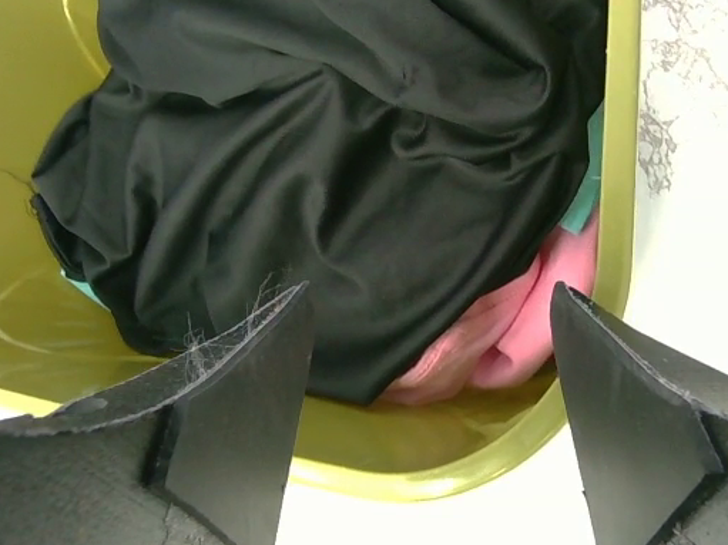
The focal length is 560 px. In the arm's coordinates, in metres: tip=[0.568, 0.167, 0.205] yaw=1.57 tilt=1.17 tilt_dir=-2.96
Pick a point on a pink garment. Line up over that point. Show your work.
Pink garment: at (496, 346)
Spot straight below the gripper: (534, 331)
Error right in the image ≈ -0.018 m
Error up in the image ≈ -0.006 m
Image right, in the arm's axes = (cos(yaw), sin(yaw)) = (cos(1.57), sin(1.57)) = (0.001, 1.000)
Image up, in the arm's axes = (-sin(yaw), cos(yaw)) = (-1.000, 0.001)
Move = error right · image right + error up · image up = -0.018 · (0.001, 1.000) + (-0.006) · (-1.000, 0.001) = (0.006, -0.018) m
Target = tip + move = (0.568, 0.167) + (0.006, -0.018) = (0.574, 0.149) m
Distance to move = √(0.006² + (-0.018)²) = 0.019 m
Already lined up (within 0.02 m)? 0.019 < 0.02, so yes
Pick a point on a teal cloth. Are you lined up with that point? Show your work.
Teal cloth: at (586, 201)
Spot straight below the gripper: (534, 331)
Error right in the image ≈ 0.030 m
Error up in the image ≈ 0.052 m
Image right, in the arm's axes = (cos(yaw), sin(yaw)) = (cos(1.57), sin(1.57)) = (0.001, 1.000)
Image up, in the arm's axes = (-sin(yaw), cos(yaw)) = (-1.000, 0.001)
Move = error right · image right + error up · image up = 0.030 · (0.001, 1.000) + 0.052 · (-1.000, 0.001) = (-0.052, 0.030) m
Target = tip + move = (0.568, 0.167) + (-0.052, 0.030) = (0.516, 0.197) m
Distance to move = √((-0.052)² + 0.030²) = 0.060 m
Lined up (within 0.02 m)? 0.060 ≥ 0.02, so no
